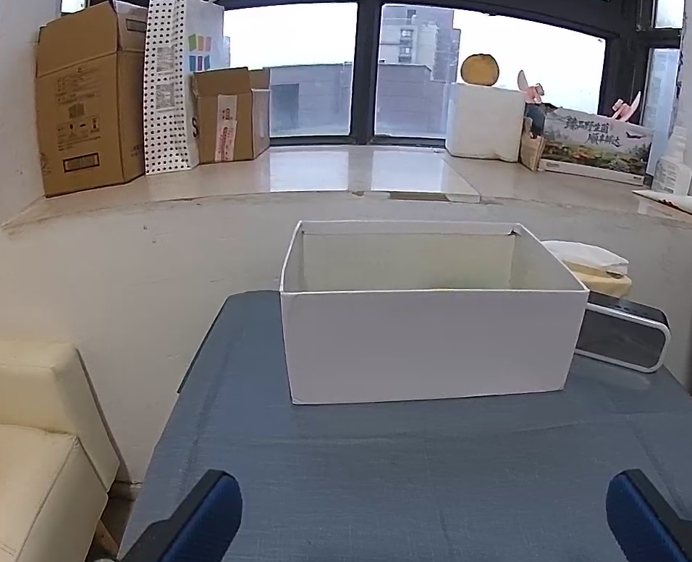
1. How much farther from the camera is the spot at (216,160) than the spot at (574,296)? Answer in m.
about 0.577 m
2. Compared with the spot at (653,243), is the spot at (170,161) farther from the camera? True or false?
true
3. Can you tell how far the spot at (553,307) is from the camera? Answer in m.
about 0.377 m
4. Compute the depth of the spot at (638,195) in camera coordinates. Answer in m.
about 0.807 m
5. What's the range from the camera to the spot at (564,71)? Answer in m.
about 1.072 m
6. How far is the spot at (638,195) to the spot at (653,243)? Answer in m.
about 0.199 m
